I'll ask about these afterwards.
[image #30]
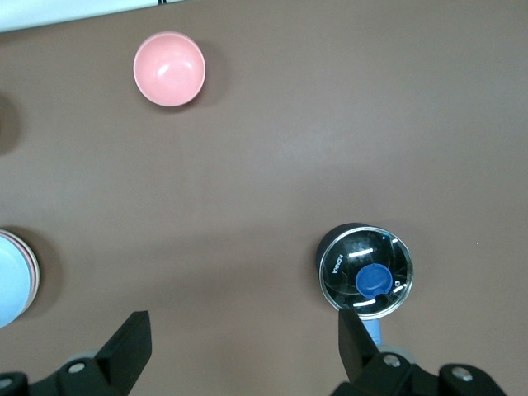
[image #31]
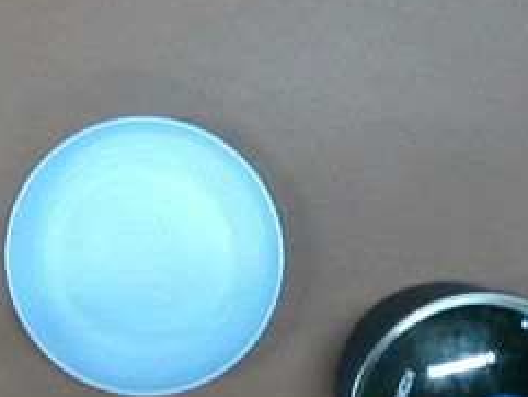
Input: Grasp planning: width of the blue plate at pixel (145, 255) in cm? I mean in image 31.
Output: 20.2
